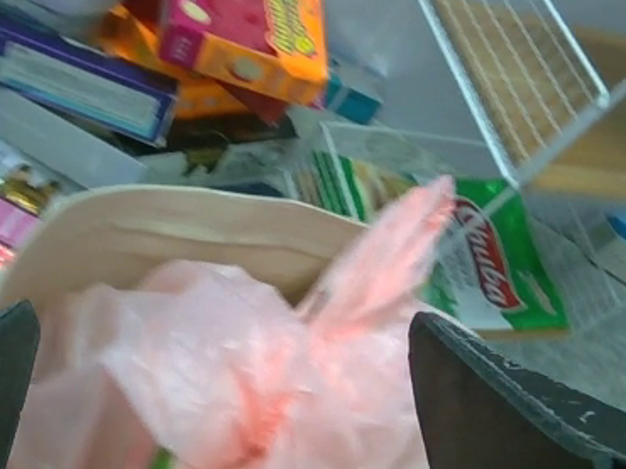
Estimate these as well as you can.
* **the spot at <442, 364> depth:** 12.8 cm
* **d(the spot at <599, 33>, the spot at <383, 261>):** 42.5 cm
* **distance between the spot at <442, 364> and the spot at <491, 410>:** 2.5 cm
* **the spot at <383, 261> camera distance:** 28.6 cm
